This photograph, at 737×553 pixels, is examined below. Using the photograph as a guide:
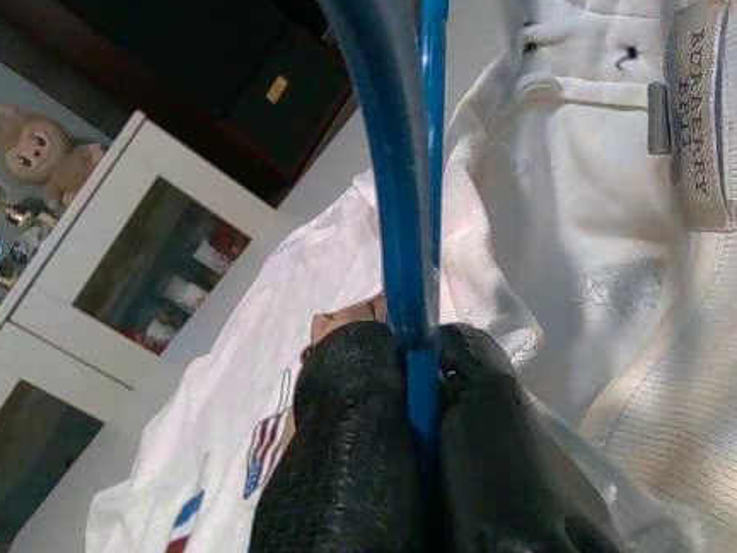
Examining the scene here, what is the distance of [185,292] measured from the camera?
1180 millimetres

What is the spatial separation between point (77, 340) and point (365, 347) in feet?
3.555

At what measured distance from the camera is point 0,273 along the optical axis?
1291mm

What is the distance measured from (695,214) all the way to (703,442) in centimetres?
5.4

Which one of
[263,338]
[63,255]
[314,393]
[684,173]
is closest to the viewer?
[314,393]

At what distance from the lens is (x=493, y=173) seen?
0.602 feet

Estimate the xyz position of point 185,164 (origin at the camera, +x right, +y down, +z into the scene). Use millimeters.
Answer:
(-299, -182, 1131)

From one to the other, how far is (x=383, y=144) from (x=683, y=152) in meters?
0.116

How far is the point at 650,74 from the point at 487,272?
0.069 m

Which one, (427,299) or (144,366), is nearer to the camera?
(427,299)

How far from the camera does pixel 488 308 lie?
141mm

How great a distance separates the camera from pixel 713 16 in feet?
0.487

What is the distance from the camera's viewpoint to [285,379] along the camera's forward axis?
1.327ft

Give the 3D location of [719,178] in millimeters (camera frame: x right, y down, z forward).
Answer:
(75, -21, 151)

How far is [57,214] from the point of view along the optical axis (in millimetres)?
1343

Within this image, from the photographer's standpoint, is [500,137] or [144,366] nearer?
[500,137]

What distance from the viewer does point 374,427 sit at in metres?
0.070

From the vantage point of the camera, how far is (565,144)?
18.4cm

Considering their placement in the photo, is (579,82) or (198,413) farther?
(198,413)

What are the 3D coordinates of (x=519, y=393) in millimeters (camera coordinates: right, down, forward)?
(17, 13, 79)

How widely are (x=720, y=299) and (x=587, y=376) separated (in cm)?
3.5

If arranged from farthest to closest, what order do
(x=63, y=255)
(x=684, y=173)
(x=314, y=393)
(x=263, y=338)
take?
(x=63, y=255) → (x=263, y=338) → (x=684, y=173) → (x=314, y=393)
